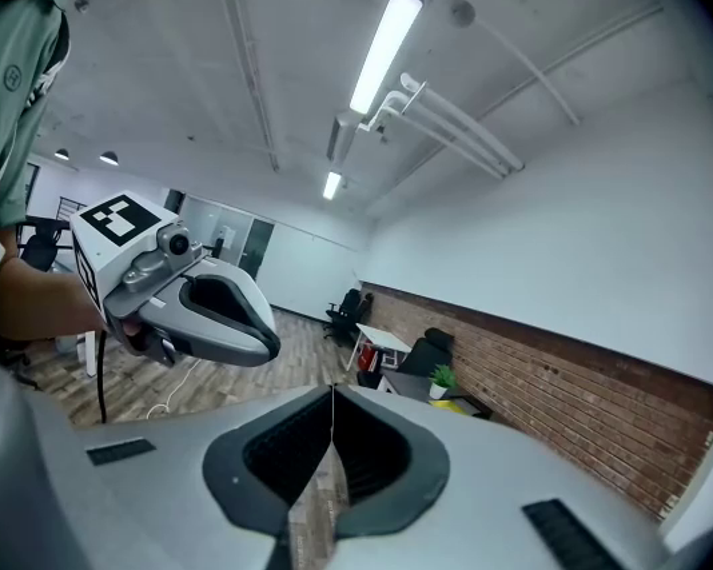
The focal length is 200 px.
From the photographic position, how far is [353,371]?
2911 mm

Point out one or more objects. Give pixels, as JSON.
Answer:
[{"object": "brick wall", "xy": [546, 369]}]

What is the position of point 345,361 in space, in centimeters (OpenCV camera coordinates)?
(-17.1, 125.4, 322.4)

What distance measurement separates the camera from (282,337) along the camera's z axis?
127.54 inches

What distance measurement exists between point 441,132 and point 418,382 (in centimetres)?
241.7

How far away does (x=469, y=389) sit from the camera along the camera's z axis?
151.5 cm

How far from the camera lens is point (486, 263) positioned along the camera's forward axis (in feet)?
5.45

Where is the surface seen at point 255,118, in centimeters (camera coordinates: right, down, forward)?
(-159.7, -281.6, 256.4)

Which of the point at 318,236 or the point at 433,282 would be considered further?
the point at 318,236

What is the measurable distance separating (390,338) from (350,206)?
3649 mm

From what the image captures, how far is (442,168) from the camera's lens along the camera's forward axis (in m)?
2.47

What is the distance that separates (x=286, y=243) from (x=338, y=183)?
2.12 meters

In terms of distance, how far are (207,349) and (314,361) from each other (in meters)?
2.95

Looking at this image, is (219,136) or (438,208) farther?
(219,136)

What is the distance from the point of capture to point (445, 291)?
207.2cm

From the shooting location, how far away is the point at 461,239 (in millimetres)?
2072

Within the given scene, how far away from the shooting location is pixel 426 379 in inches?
59.55

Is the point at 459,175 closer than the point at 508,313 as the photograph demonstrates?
No
